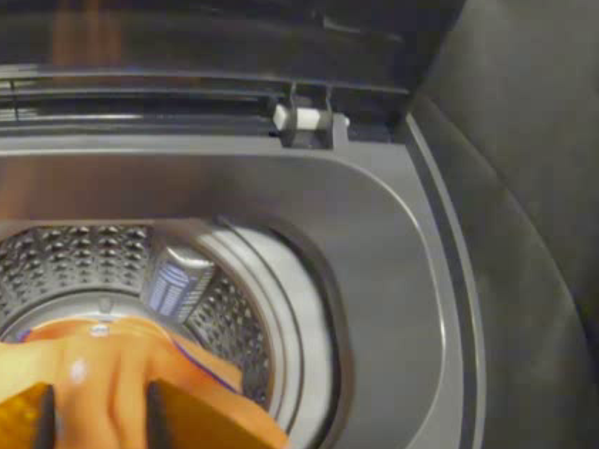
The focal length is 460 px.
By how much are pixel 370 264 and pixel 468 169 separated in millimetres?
391

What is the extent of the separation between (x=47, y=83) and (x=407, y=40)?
0.636 feet

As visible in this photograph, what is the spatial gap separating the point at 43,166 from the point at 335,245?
0.529 ft

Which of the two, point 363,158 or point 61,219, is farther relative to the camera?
point 363,158

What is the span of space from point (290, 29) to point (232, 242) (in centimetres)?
13.7

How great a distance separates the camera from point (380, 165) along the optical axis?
0.843 ft

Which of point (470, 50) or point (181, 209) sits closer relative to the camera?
point (181, 209)

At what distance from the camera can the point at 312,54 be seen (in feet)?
0.73

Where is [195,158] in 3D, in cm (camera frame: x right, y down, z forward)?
(-4.7, -3.5, 20.3)

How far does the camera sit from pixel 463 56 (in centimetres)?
51.5

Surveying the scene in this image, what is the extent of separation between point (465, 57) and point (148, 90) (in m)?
0.45

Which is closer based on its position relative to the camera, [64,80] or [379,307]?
[64,80]

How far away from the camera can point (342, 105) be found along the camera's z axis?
0.26 meters

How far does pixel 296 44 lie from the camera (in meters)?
0.21

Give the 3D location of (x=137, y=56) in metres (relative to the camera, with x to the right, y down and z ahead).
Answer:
(-0.071, -0.091, 0.192)

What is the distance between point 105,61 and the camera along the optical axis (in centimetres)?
18.8

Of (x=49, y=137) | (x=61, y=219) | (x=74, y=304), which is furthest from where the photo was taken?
(x=74, y=304)

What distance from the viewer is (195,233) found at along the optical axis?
253mm

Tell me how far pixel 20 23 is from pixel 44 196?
97 mm

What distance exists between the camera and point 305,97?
0.788ft

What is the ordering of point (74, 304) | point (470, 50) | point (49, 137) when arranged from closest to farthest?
point (49, 137) → point (74, 304) → point (470, 50)

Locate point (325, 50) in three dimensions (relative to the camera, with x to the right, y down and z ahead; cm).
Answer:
(2.0, -10.0, 22.3)

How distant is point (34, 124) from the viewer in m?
0.19
